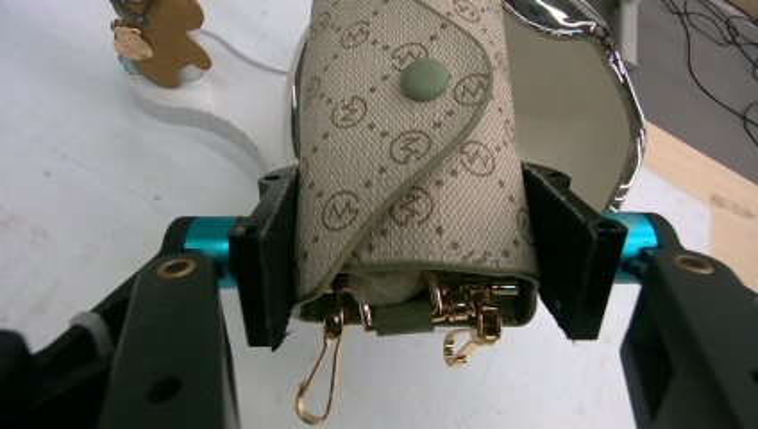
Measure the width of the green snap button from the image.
0.5 in
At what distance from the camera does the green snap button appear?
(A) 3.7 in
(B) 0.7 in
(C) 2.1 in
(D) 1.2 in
(A)
